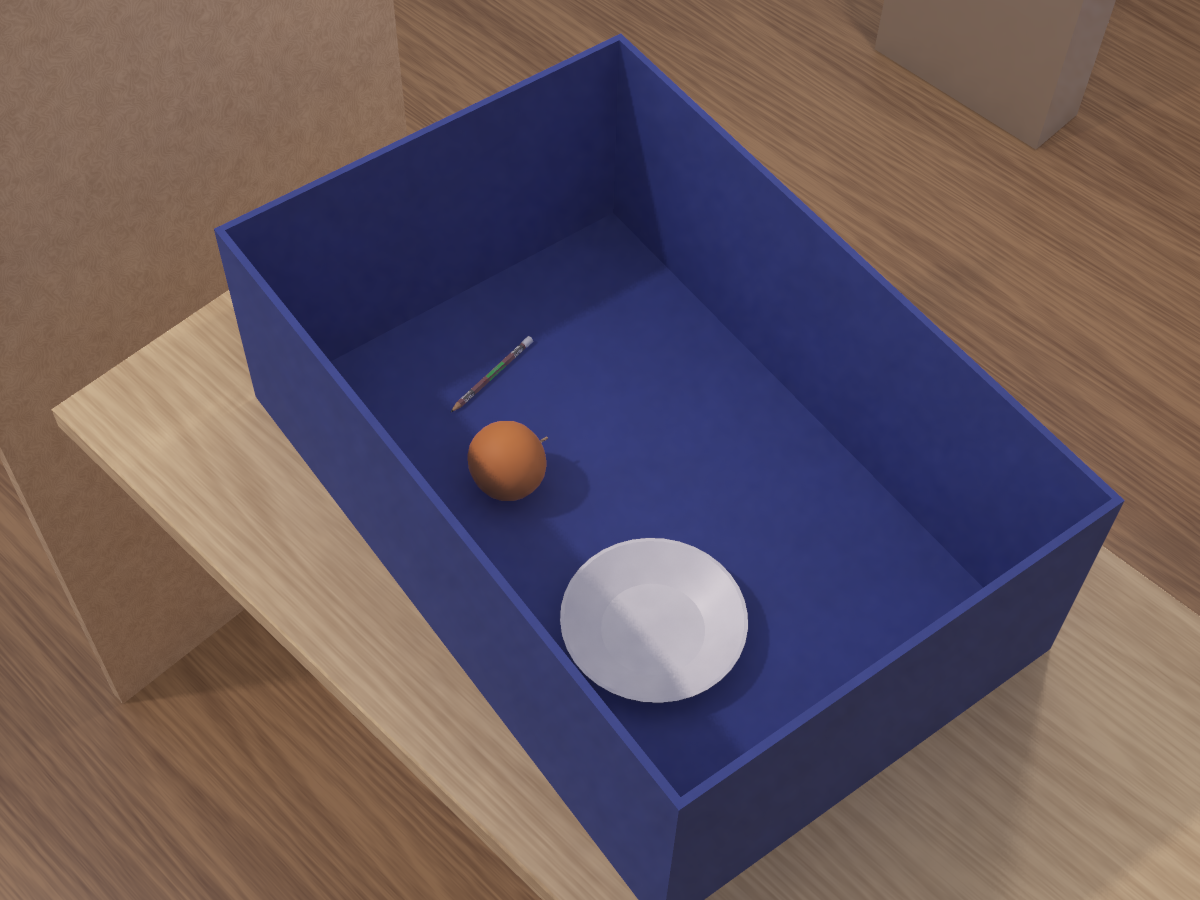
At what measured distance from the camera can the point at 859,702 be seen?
112.4cm

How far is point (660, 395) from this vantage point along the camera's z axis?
1.501 m

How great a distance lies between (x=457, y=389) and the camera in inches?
59.09

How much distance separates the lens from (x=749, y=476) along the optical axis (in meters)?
1.452

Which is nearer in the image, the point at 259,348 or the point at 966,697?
the point at 966,697

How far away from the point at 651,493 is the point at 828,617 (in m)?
0.188

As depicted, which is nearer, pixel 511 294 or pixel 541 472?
pixel 541 472

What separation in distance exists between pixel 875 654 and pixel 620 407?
321 millimetres

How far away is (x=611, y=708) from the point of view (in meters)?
1.321

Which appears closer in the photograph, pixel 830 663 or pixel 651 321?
pixel 830 663

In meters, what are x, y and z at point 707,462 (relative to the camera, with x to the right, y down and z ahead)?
(0.094, 0.011, 1.460)

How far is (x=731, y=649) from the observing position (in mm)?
1333

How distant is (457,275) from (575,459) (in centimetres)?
22.0

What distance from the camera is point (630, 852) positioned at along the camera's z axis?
3.897 ft

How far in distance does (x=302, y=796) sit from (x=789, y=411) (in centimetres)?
97.3

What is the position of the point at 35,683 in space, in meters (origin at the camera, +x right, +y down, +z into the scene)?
(-0.752, 0.311, 2.223)

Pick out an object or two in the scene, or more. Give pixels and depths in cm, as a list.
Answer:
- pencil (493,373): 150.4 cm

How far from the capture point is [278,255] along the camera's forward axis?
1374mm
